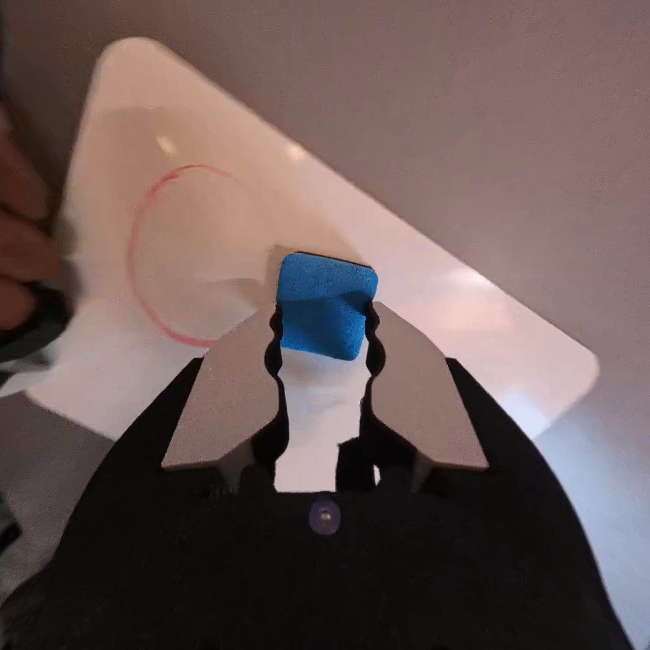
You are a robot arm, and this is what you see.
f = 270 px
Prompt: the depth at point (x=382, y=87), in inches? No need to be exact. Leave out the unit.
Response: 5

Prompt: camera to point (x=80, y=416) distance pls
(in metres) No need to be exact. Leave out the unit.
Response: 0.19

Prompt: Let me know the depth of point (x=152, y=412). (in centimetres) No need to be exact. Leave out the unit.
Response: 7

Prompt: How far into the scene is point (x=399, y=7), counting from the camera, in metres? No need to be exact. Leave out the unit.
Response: 0.12

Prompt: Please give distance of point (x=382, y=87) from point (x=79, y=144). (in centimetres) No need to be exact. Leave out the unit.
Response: 15

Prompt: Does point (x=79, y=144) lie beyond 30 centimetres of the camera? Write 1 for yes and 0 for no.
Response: 0

